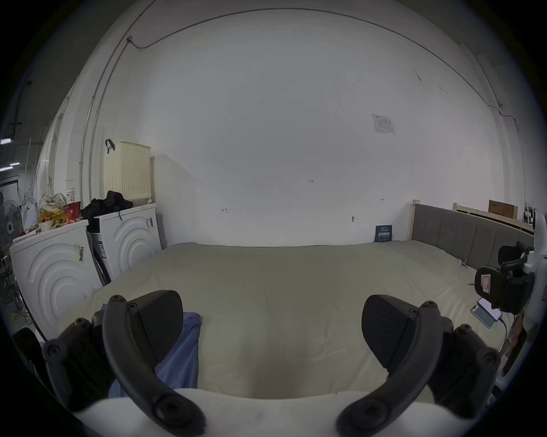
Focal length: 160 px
Where along the depth axis is point (x=313, y=218), counting from the camera, in centimeters? A rough figure will do. Answer: 116
how far away is point (x=229, y=222) from point (x=313, y=218)
(Unit: centimeters) A rough figure will do. Answer: 63
What's the 3D distance point (x=339, y=203) to point (x=208, y=113), in centimeters? A rough figure will do. Answer: 125
